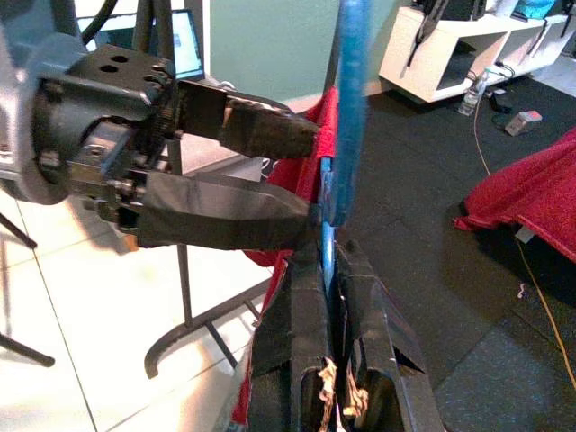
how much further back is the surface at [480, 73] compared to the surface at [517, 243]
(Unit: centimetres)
63.0 centimetres
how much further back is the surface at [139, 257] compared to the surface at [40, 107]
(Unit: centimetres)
95.3 centimetres
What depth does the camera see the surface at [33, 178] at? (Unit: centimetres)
11.5 centimetres
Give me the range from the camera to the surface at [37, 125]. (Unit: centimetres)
11.2 centimetres
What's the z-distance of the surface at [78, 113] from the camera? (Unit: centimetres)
11.4 centimetres
